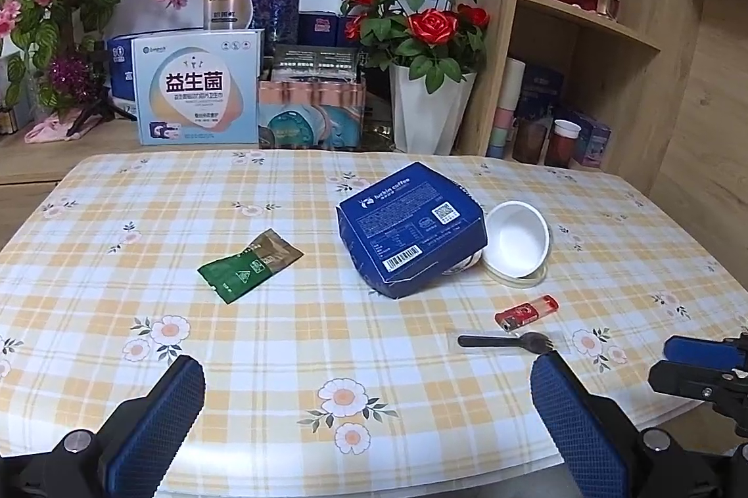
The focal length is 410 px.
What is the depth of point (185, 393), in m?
0.095
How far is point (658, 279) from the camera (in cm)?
50.0
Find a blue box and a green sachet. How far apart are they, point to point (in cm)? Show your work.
Blue box: at (413, 225), depth ≈ 43.1 cm
Green sachet: at (234, 275), depth ≈ 40.3 cm
Difference across the image ≈ 19.4 cm
Depth difference = 43.1 - 40.3 = 2.8 cm
Straight-line distance = sqrt(difference across the image^2 + depth difference^2) = sqrt(19.4^2 + 2.8^2) = 19.6 cm
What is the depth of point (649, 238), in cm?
61.0
